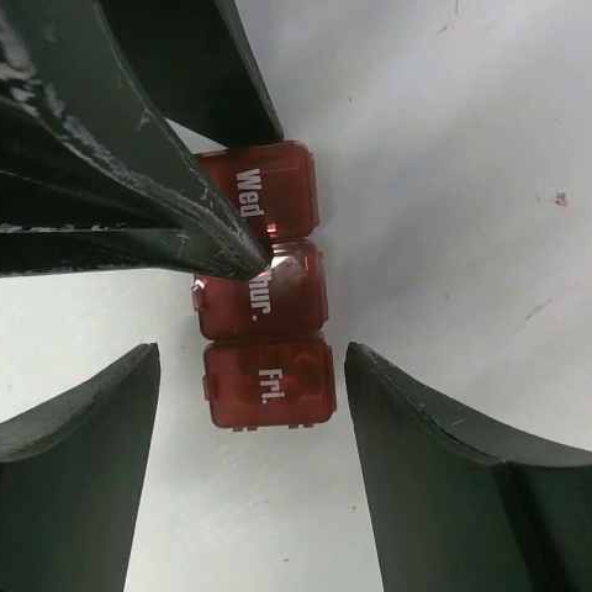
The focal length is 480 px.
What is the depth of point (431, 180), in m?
0.158
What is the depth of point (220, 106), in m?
0.138
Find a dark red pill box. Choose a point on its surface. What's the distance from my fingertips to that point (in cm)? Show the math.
Where the fingertips would meet: pixel (250, 354), depth: about 14.9 cm
Dark red pill box: pixel (262, 382), depth: about 15.0 cm
Forward = object depth - fingertip depth = 15.0 - 14.9 = 0.1 cm
Right of the fingertips: about 0.3 cm
Down from the fingertips: about 0.9 cm
Total distance = sqrt(forward^2 + right^2 + down^2) = sqrt(0.1^2 + 0.3^2 + 0.9^2) = 1.0 cm
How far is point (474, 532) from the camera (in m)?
0.064
